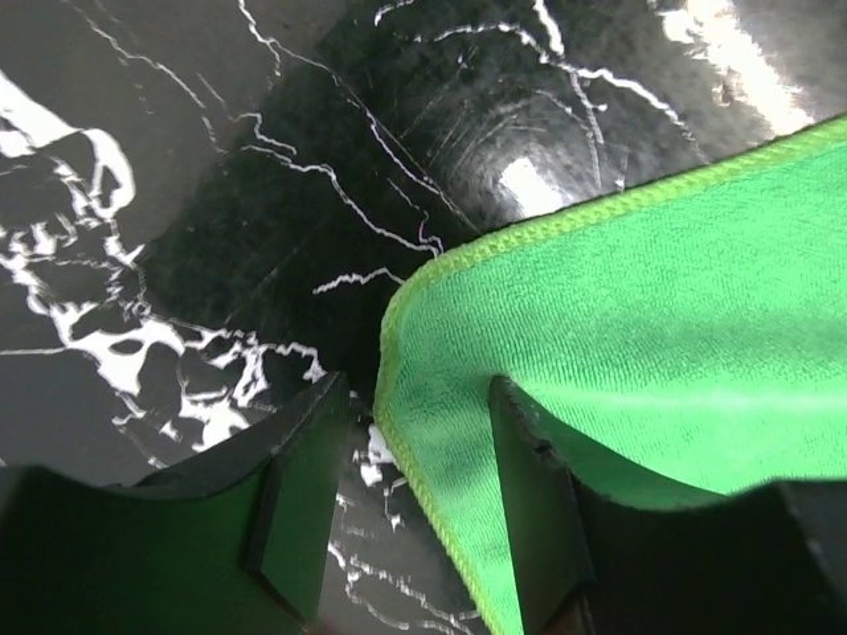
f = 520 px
Ignoring left-right and up-down, how far ahead of the fingers along the approach axis is the bright green towel at (x=668, y=311) in inches? Return JSON. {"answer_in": 0.5}
Relative to the gripper, how far over to the left or right is the bright green towel at (x=668, y=311) in inches? Return JSON. Count right as positive. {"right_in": 2.7}
